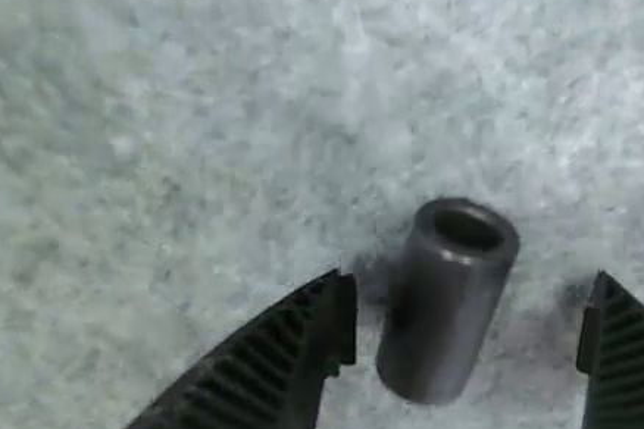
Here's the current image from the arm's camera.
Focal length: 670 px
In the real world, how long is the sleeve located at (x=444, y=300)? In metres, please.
~0.035 m.

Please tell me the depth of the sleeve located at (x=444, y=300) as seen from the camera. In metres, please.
~0.102 m.

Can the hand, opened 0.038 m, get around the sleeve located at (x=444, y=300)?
Yes.

